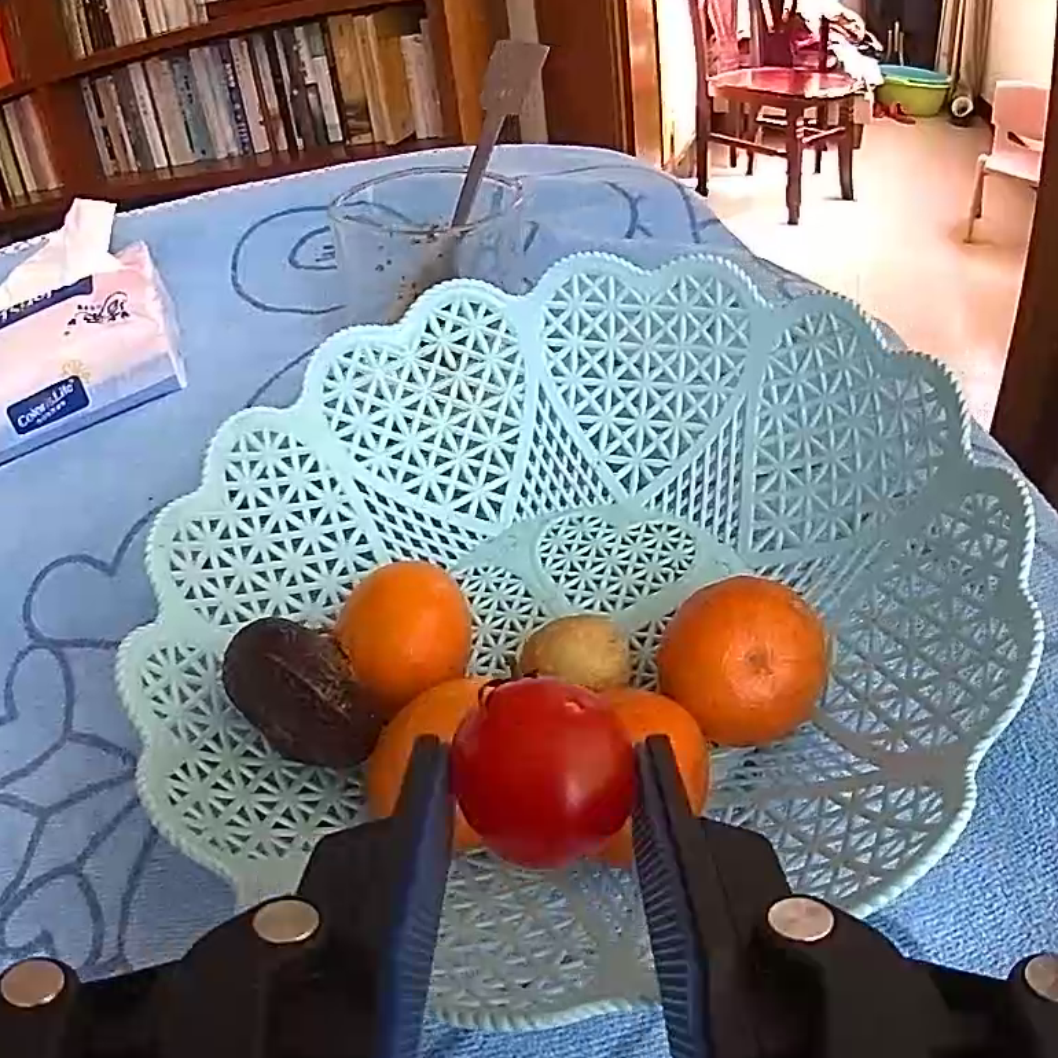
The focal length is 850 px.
<question>If the robot pushed the red tomato at (540, 772) sideways toward the dark brown fruit at (298, 687), would it push to the right or left, as seen by the camera?</question>
<answer>Left</answer>
<question>Suppose a laser rangefinder on the camera measures both. Which reflection returns later, the dark brown fruit at (298, 687) or the red tomato at (540, 772)?</question>
<answer>The dark brown fruit</answer>
<question>Were the dark brown fruit at (298, 687) swapped with the red tomato at (540, 772), would the dark brown fruit at (298, 687) move toward the right side of the frame?</question>
<answer>Yes</answer>
<question>If the dark brown fruit at (298, 687) were perfectly sharp in this shot, would any blur on the red tomato at (540, 772) come from it being behind the focus or in front of the focus?</question>
<answer>In front of the focus</answer>
<question>Which side of the image has the pale green basket at (889, 489) in it, left or right?</question>
<answer>Right</answer>
<question>If you had to point to where the pale green basket at (889, 489) is, would you point left or right of centre?</question>
<answer>Right</answer>
